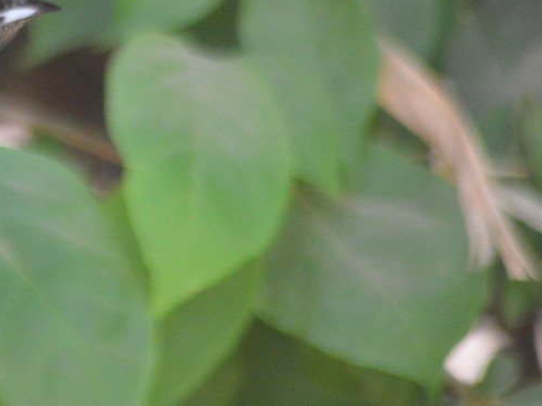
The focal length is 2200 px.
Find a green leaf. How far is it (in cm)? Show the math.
Position in the image: (196, 162)
Endpoints: (175, 41), (215, 280)
Size in the image = sqrt((215 - 175)^2 + (280 - 41)^2) = 242 px
Actual size ≈ 6.9 cm
Depth = focal length * actual size / size in the image = 2200 * 6.9 / 242 = 62.7 cm
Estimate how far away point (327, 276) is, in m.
0.68
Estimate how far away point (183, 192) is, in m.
0.62
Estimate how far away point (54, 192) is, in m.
0.63
